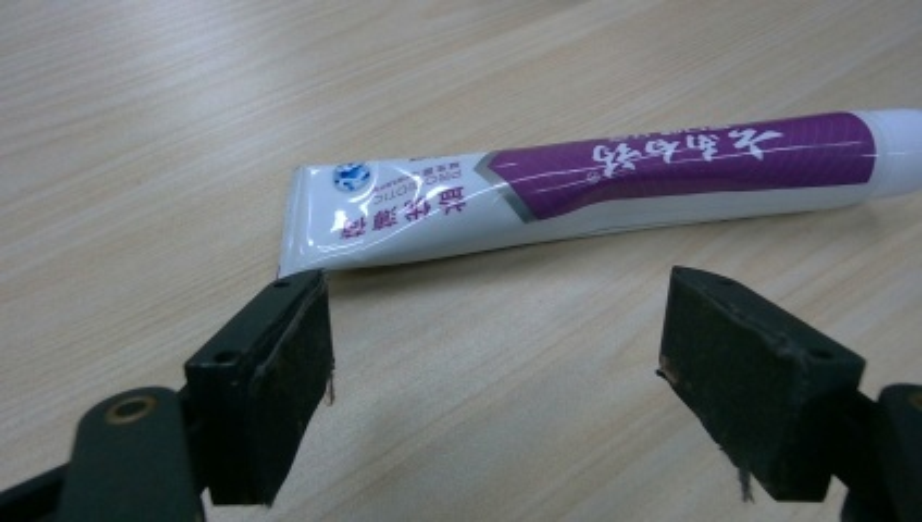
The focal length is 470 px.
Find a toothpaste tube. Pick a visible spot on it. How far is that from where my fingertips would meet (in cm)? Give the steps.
Where the fingertips would meet: at (501, 292), depth ≈ 11.4 cm
Toothpaste tube: at (388, 212), depth ≈ 14.3 cm
Forward = object depth - fingertip depth = 14.3 - 11.4 = 2.9 cm
Right of the fingertips ≈ -3.2 cm
Down from the fingertips ≈ -2.2 cm
Straight-line distance = √(forward² + right² + down²) = √(2.9² + (-3.2)² + (-2.2)²) = 4.8 cm
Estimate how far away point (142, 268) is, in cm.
15.0
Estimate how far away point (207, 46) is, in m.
0.211
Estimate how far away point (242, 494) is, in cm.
6.7
